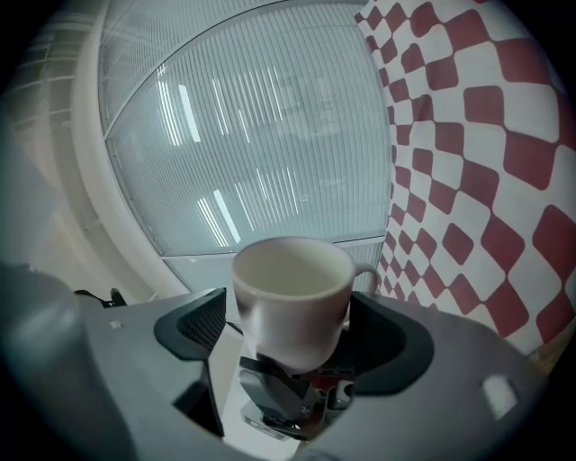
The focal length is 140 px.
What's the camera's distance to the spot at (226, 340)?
Estimated at 210.0 cm.

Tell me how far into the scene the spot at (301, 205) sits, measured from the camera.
That's 57.7 cm.

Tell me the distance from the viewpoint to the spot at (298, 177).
I'd say 51.6 cm.

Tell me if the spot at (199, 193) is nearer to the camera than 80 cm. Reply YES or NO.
YES.

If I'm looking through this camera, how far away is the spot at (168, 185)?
Roughly 59.7 cm.

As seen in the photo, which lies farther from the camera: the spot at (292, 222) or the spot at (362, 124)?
The spot at (292, 222), by depth.

